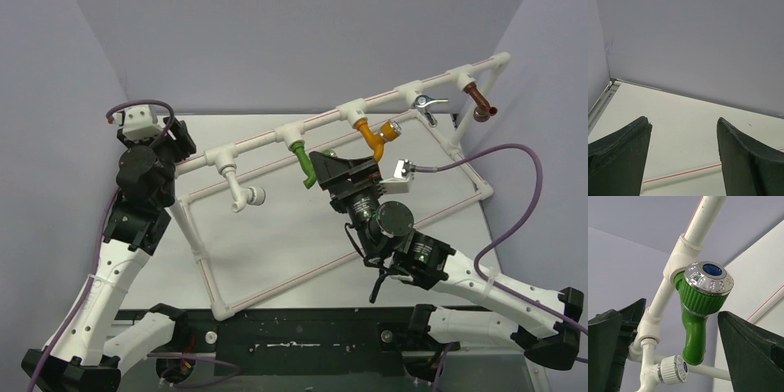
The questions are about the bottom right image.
How far sideways must you move the gripper to be aligned with the green tap at pixel (695, 322)?
Answer:
Right 23 mm.
